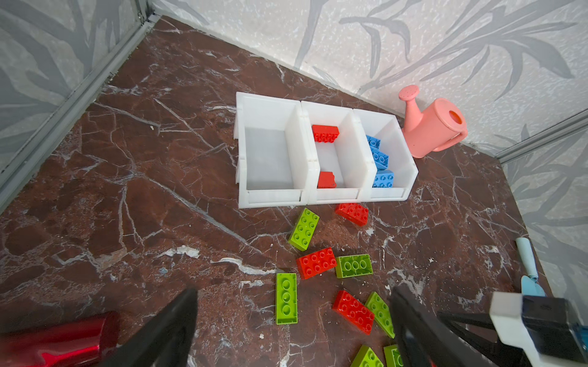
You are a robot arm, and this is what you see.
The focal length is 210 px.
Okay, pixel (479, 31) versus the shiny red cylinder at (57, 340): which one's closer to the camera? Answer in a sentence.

The shiny red cylinder at (57, 340) is closer to the camera.

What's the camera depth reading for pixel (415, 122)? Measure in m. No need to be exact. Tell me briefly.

Around 0.52 m.

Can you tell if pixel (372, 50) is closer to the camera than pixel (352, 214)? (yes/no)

no

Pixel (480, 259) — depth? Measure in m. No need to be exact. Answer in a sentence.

It's about 0.50 m away.

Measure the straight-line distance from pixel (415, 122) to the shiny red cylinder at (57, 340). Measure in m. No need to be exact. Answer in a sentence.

It's about 0.69 m.

